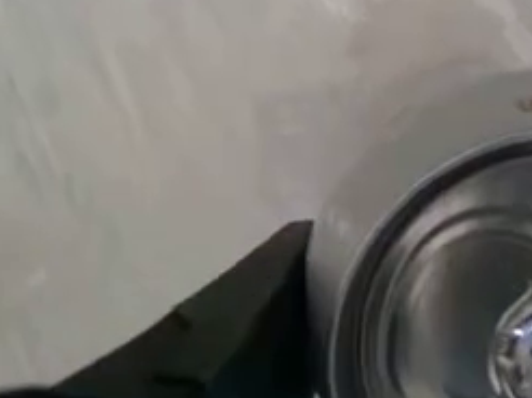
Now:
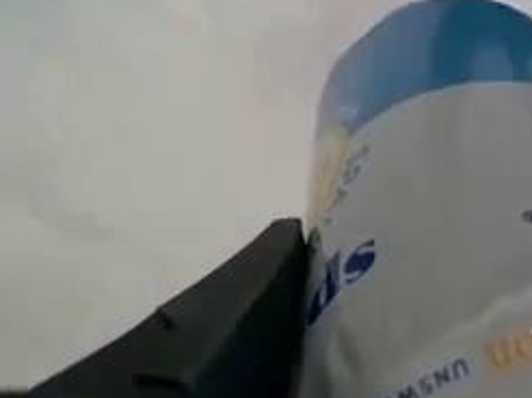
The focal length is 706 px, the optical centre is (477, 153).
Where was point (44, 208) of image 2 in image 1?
[16, 115]
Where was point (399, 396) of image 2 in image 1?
moved
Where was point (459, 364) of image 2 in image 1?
moved
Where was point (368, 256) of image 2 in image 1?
moved
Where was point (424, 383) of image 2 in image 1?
moved
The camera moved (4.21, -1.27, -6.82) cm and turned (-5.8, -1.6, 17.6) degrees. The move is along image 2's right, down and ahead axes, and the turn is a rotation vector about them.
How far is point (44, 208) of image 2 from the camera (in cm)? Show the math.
Match in image 1: (16, 115)
Lens distortion: too large to triangulate
Depth by eye ≈ 26.5 cm
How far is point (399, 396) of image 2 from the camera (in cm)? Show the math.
Match in image 1: it moved, so can't triangulate
Depth by eye ≈ 7.0 cm
